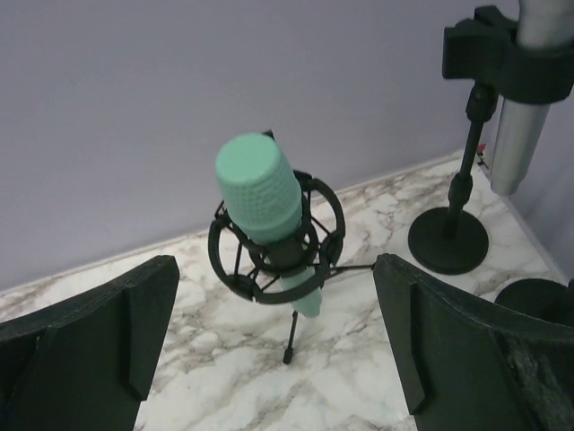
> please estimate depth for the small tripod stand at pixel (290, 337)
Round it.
About 19 in.
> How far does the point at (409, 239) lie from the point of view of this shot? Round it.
About 21 in.
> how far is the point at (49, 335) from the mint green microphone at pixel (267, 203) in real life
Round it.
About 5 in.
